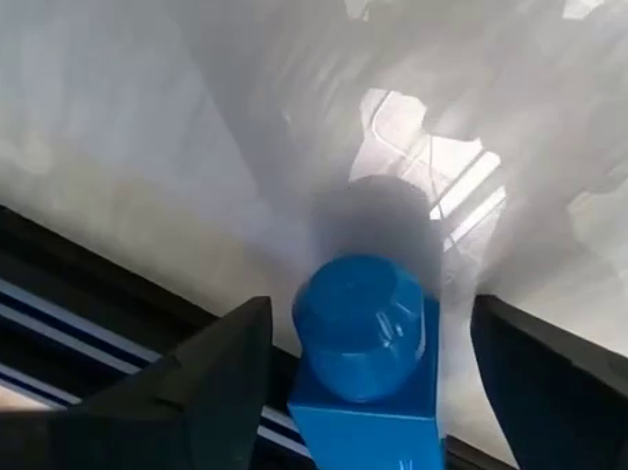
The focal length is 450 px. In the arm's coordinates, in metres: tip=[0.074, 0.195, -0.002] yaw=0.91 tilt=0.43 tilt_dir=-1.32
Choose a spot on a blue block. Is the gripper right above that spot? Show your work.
Blue block: at (365, 362)
Going straight down, the gripper lands at: (371, 322)
Gap right in the image ≈ 0.003 m
Gap up in the image ≈ 0.015 m, after correcting for the viewing angle (in raw pixels, the point is below the landing spot)
Image right, in the arm's axes = (cos(yaw), sin(yaw)) = (cos(0.91), sin(0.91)) = (0.614, 0.790)
Image up, in the arm's axes = (-sin(yaw), cos(yaw)) = (-0.790, 0.614)
Move = gap right × image right + gap up × image up = 0.003 × (0.614, 0.790) + 0.015 × (-0.790, 0.614) = (-0.010, 0.012) m
Target = tip + move = (0.074, 0.195) + (-0.010, 0.012) = (0.064, 0.207) m
Distance to move = √((-0.010)² + 0.012²) = 0.016 m
Lined up (within 0.02 m)? 0.016 < 0.02, so yes
